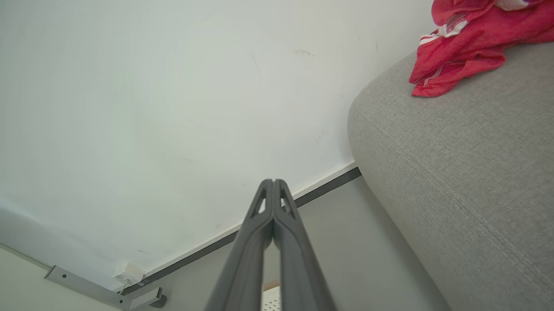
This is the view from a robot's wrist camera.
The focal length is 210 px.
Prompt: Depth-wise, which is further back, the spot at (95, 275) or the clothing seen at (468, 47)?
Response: It would be the spot at (95, 275).

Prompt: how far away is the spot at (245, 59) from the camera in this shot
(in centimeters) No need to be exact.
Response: About 50 cm from the camera.

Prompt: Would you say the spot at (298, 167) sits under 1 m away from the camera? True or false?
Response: true

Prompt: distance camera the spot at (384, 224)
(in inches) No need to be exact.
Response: I'd say 22 in.

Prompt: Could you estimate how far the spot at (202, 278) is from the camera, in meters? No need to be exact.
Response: The camera is 0.81 m from the spot at (202, 278).

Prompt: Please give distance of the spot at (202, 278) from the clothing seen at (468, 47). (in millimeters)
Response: Around 946 mm.

